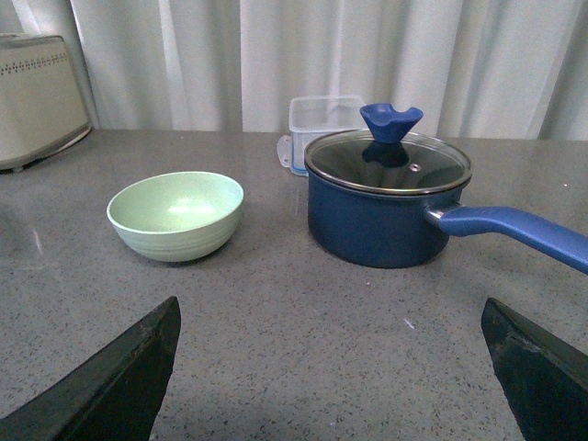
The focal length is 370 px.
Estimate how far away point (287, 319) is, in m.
0.310
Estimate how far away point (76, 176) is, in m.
0.566
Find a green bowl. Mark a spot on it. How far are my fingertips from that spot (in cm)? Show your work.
Where the fingertips would meet: at (323, 307), depth ≈ 10.0 cm
Green bowl: at (178, 216), depth ≈ 43.3 cm
Ahead = object depth - fingertip depth = 43.3 - 10.0 = 33.3 cm
Right of the fingertips ≈ -14.5 cm
Down from the fingertips ≈ -3.3 cm
Distance = √(ahead² + right² + down²) = √(33.3² + (-14.5)² + (-3.3)²) = 36.5 cm
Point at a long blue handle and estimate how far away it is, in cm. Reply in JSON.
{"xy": [546, 236], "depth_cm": 24.7}
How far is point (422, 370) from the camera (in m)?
0.265
